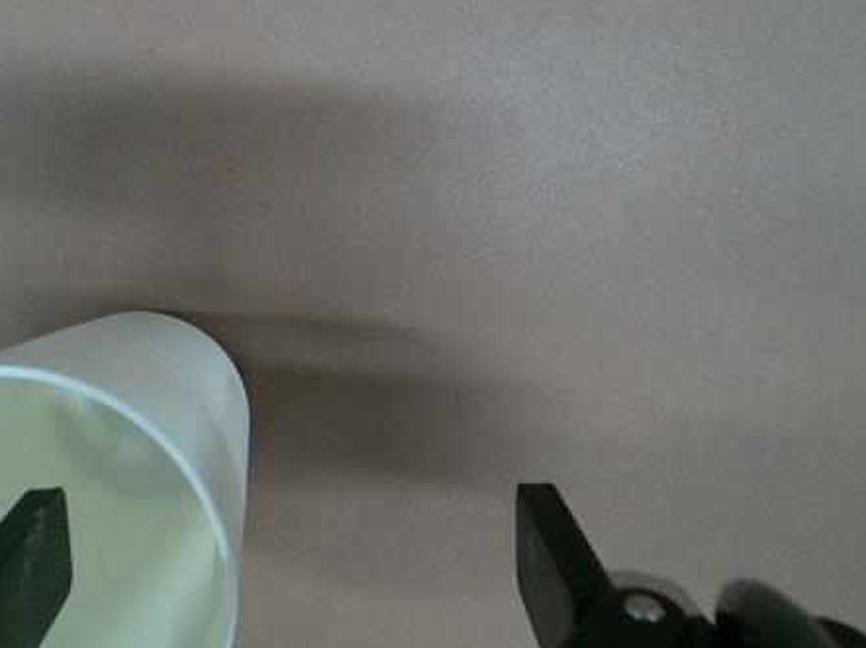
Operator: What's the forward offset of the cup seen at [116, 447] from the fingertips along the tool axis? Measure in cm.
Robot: 3.9 centimeters
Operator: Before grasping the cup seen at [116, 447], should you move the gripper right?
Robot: no
